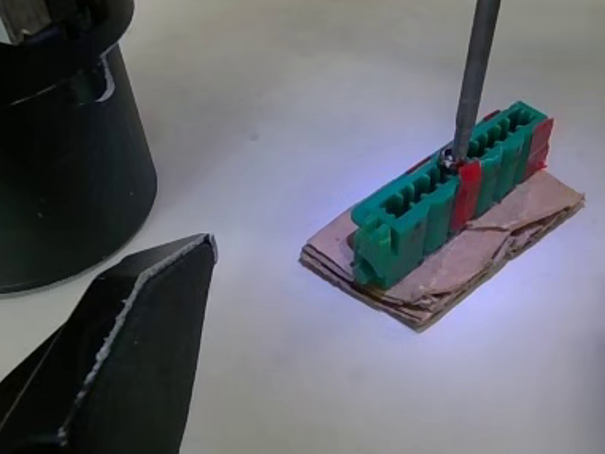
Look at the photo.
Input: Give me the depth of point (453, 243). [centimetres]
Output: I'd say 11.3 centimetres.
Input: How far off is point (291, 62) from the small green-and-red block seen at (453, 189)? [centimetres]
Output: Roughly 7.2 centimetres.
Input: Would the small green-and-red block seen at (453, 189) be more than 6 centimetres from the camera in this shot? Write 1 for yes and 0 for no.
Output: 1
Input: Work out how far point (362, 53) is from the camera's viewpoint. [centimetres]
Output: Roughly 16.3 centimetres.
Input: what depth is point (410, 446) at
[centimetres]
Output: I'd estimate 9.1 centimetres.
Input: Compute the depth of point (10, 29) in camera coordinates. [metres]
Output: Depth: 0.071 metres.
